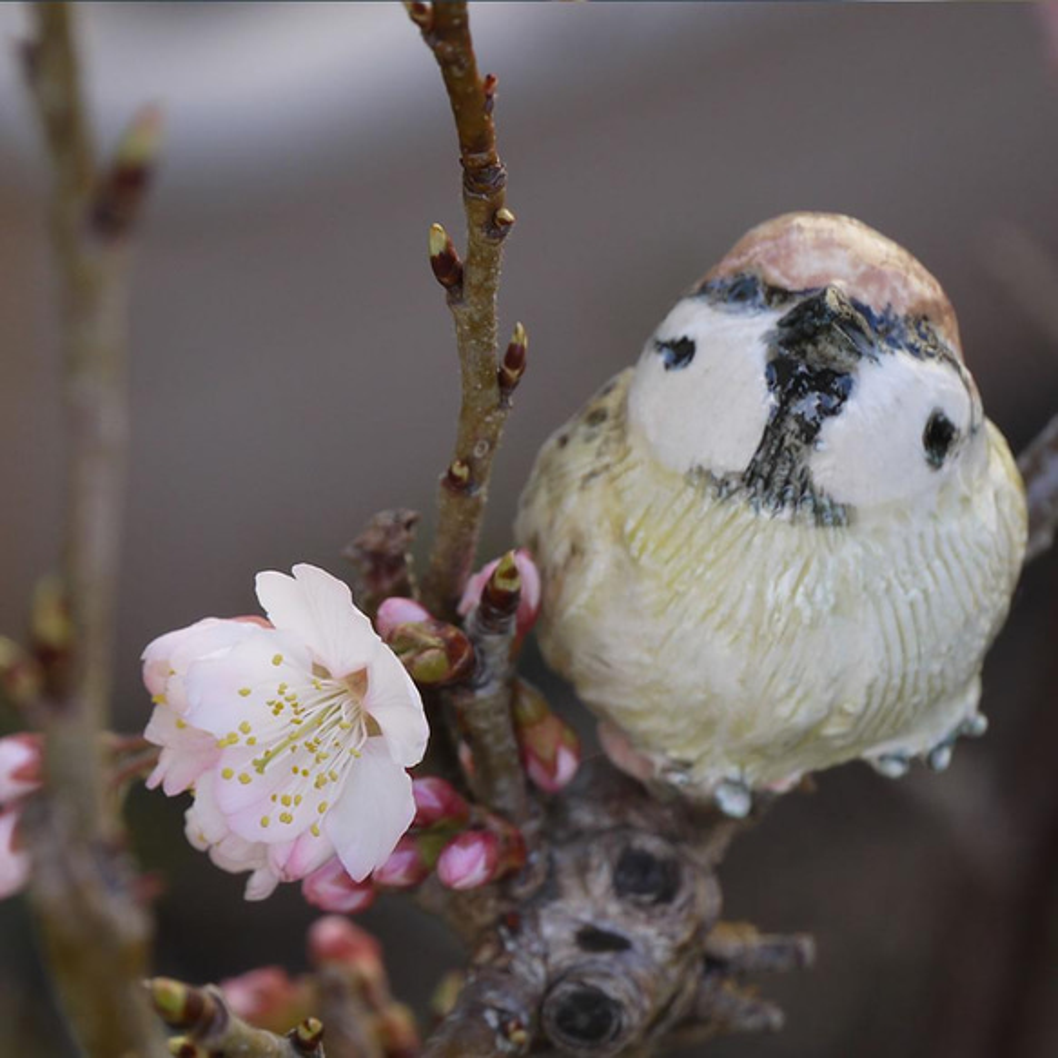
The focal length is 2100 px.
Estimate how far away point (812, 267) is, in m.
0.19
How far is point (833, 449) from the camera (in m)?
0.18
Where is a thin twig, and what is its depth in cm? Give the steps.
Position in the image: (494, 697)
Edges: (494, 810), (501, 559)
Apparent span = √((501 − 494)² + (810 − 559)²) = 251 px
Physical span ≈ 2.3 cm
Depth = focal length × physical span / apparent span = 2100 × 2.3 / 251 = 19.2 cm
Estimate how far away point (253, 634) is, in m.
0.18
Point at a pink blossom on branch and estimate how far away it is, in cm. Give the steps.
Position in the image: (289, 732)
Edges: (260, 576), (354, 877)
Apparent span = √((354 − 260)² + (877 − 576)²) = 315 px
Physical span ≈ 2.8 cm
Depth = focal length × physical span / apparent span = 2100 × 2.8 / 315 = 18.7 cm
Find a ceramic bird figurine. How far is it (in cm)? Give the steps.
Position in the image: (779, 523)
Edges: (708, 795), (861, 224)
Apparent span = √((861 − 708)² + (795 − 224)²) = 591 px
Physical span ≈ 5.3 cm
Depth = focal length × physical span / apparent span = 2100 × 5.3 / 591 = 18.8 cm
